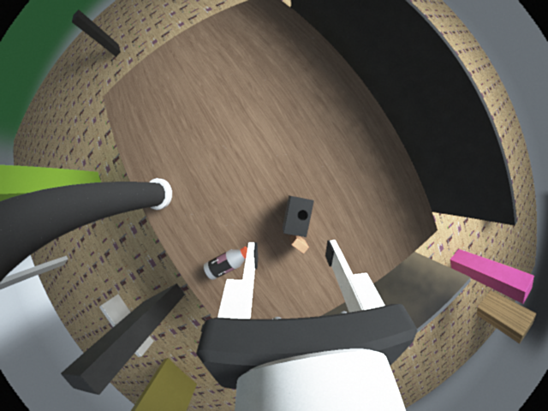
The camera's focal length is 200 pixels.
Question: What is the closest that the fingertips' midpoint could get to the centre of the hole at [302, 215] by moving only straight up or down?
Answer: approximately 4.4cm

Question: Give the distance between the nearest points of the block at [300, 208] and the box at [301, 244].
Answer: approximately 0.7cm

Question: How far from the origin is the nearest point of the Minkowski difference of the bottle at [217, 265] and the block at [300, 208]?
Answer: approximately 10.9cm

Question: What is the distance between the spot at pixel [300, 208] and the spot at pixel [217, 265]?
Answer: approximately 25.7cm

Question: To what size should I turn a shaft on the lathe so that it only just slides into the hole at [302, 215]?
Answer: approximately 2.4cm

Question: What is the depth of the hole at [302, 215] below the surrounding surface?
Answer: approximately 2.4cm

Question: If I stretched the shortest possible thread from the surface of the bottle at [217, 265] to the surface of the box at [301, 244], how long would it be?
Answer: approximately 11.2cm

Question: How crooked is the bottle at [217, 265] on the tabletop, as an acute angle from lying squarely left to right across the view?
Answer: approximately 30°

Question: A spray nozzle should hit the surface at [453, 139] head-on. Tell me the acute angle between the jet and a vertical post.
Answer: approximately 90°

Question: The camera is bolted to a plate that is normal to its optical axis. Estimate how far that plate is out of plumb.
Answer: approximately 86°

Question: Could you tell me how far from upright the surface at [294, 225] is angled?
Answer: approximately 90°

